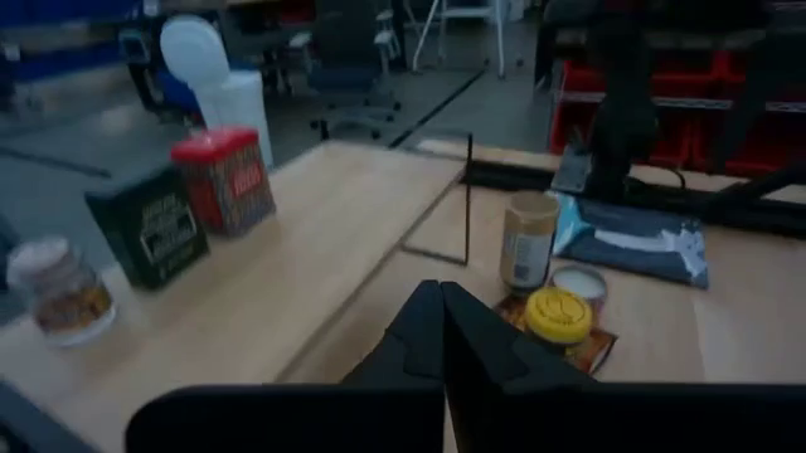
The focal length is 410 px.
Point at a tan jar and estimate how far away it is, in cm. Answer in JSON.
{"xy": [529, 239], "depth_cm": 43.9}
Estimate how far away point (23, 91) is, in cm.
369.4
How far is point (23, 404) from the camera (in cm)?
21.8
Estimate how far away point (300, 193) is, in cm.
42.1
